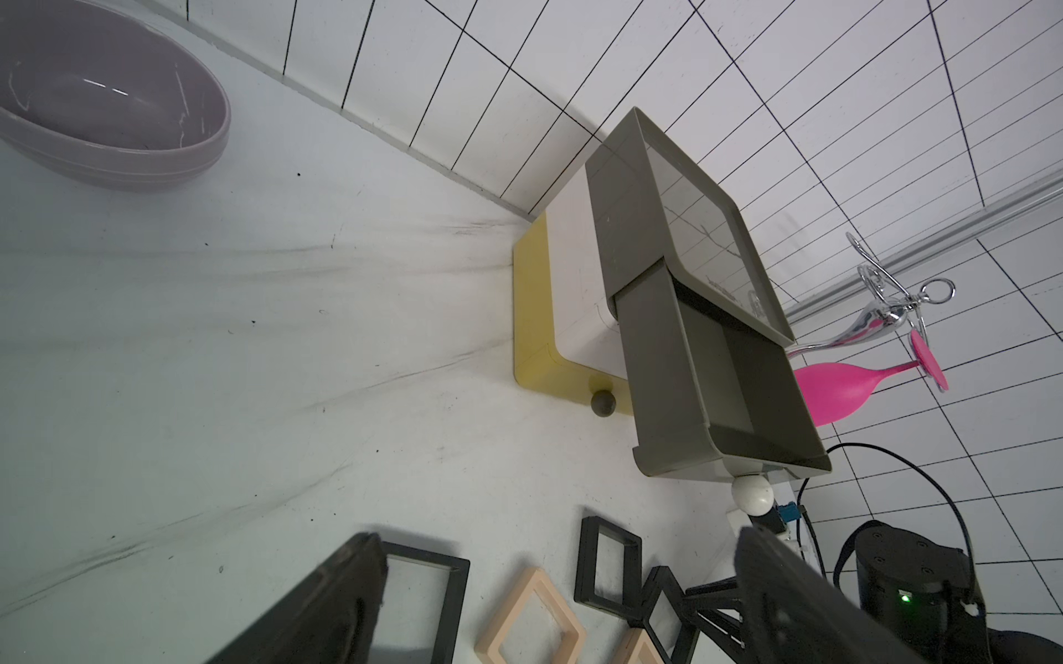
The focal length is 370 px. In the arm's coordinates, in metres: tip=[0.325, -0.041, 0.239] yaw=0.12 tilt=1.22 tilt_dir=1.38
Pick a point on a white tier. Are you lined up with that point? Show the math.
White tier: at (576, 287)
Where the gripper would land if lowered straight down: (325, 595)
Error right in the image: about 0.115 m
Error up in the image: about 0.223 m
Image right, in the arm's axes = (cos(yaw), sin(yaw)) = (cos(0.12), sin(0.12)) = (0.993, 0.120)
Image up, in the arm's axes = (-sin(yaw), cos(yaw)) = (-0.120, 0.993)
Move = error right * image right + error up * image up = 0.115 * (0.993, 0.120) + 0.223 * (-0.120, 0.993) = (0.087, 0.235) m
New position = tip + move = (0.325, -0.041) + (0.087, 0.235) = (0.412, 0.194) m
Distance to move = sqrt(0.087^2 + 0.235^2) = 0.251 m
Lined up (within 0.02 m)? 0.251 >= 0.02, so no
